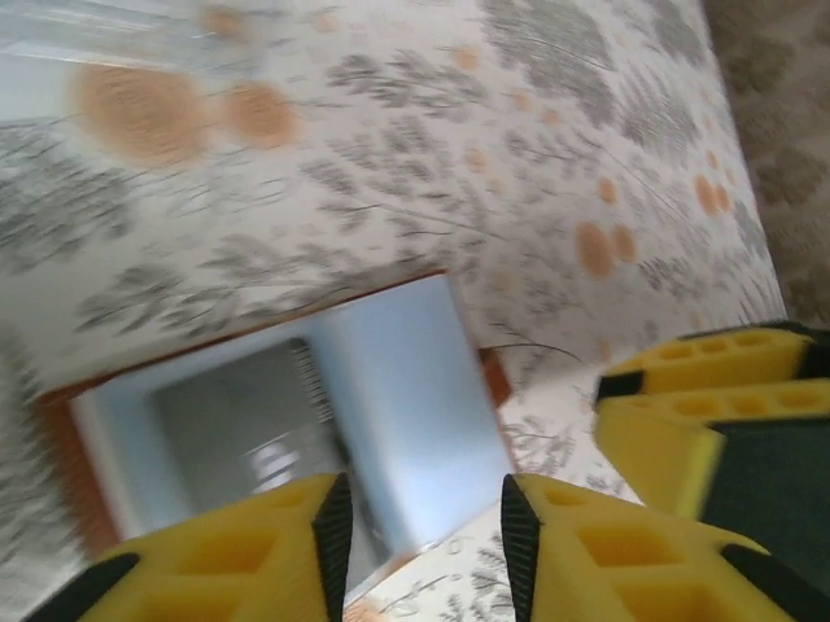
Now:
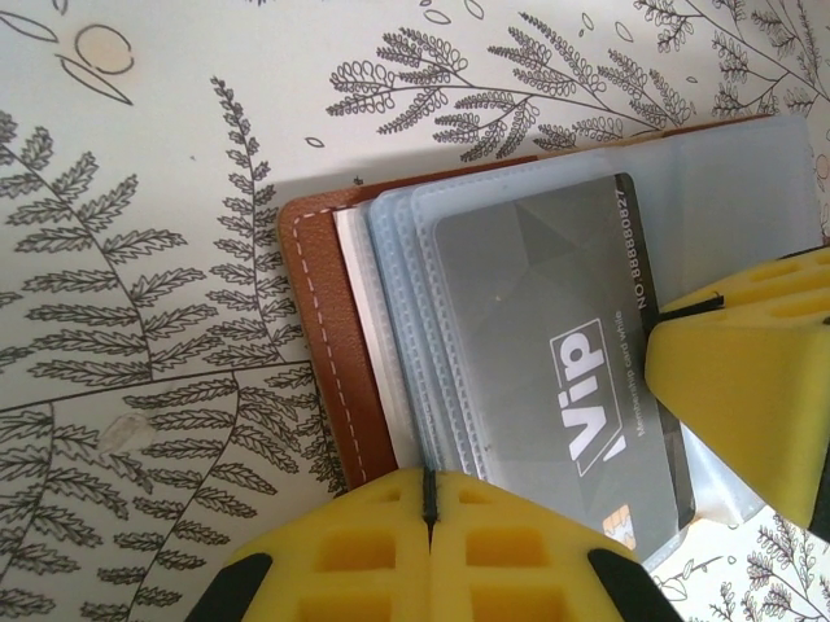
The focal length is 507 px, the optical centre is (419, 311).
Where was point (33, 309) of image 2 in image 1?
out of view
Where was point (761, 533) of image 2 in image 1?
[482, 552]
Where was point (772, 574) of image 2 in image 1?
[497, 582]
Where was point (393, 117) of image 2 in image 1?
[127, 323]
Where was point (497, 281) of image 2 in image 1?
[201, 420]
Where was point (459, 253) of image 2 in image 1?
[170, 408]
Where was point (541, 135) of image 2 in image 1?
[246, 312]
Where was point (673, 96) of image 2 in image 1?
[357, 262]
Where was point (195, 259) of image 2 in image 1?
out of view
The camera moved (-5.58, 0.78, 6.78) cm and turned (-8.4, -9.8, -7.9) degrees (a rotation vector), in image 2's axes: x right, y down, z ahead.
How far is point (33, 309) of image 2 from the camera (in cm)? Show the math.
Same point in image 1: out of view, so can't triangulate
Depth by eye ≈ 7.1 cm
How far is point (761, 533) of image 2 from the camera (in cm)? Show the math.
Same point in image 1: (482, 552)
Lens distortion: small
With the camera's turn undone = (482, 552) rotated by (8.4, 9.8, 7.9) degrees = (538, 484)
Shift in x = 538 - 761 = -223 px
Pixels from centre = 538 - 419 = 119 px
Depth = (focal length · move right - pixels from centre · move ahead) / shift = (507 · (-5.58) - 119 · 6.78) / (-223) = (-2829.06 - 806.82) / (-223) = -3635.88 / (-223) = 16.3 cm
